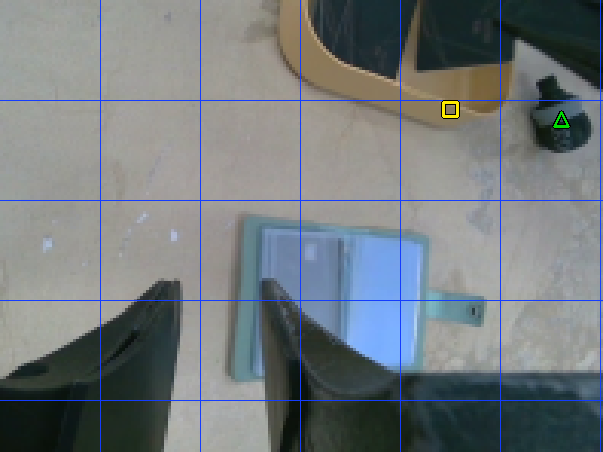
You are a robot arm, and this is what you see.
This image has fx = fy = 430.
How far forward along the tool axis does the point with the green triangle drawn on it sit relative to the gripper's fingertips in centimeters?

23.4

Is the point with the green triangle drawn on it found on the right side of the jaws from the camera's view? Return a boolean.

true

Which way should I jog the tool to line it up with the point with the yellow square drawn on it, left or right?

right

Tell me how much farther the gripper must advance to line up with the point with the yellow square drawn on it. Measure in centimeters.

18.5

